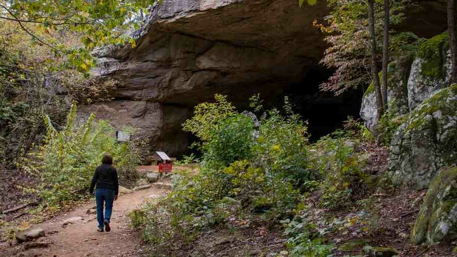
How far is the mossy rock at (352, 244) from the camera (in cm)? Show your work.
Edges: (340, 244), (366, 244)
Physical span ≈ 25.2 cm
Apparent span = 366 − 340 = 26 px
Focal length ≈ 380 px
Distance = focal length × physical span / apparent span = 380 × 25.2 / 26 = 368.3 cm
